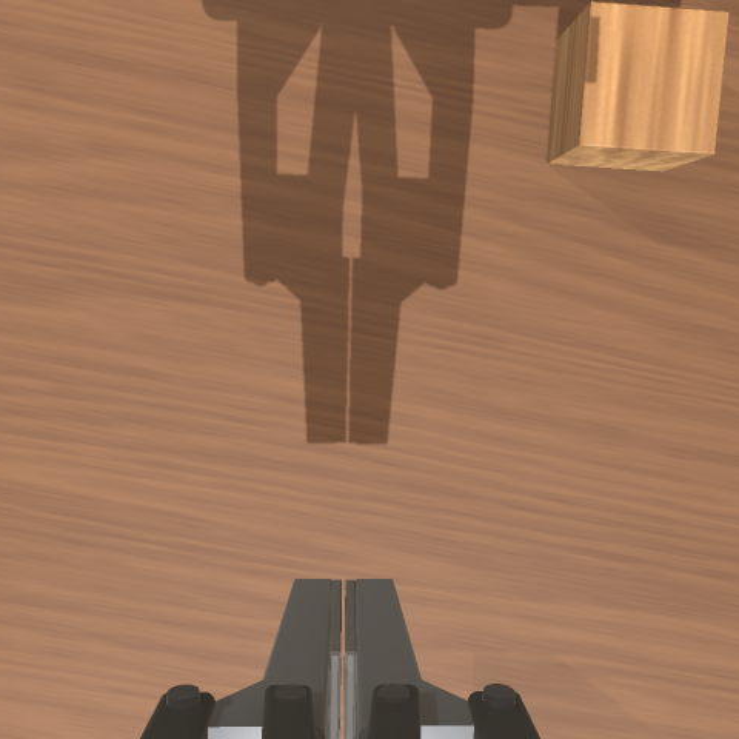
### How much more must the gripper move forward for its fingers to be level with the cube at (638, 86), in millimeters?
15 millimeters

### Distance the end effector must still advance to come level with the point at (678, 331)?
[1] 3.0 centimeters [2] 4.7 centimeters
[2] 4.7 centimeters

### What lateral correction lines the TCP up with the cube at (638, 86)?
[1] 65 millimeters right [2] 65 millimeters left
[1] 65 millimeters right

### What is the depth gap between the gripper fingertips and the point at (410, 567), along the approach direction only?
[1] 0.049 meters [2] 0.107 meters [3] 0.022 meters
[1] 0.049 meters

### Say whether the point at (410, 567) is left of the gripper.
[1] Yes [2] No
[2] No

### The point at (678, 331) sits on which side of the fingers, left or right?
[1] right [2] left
[1] right

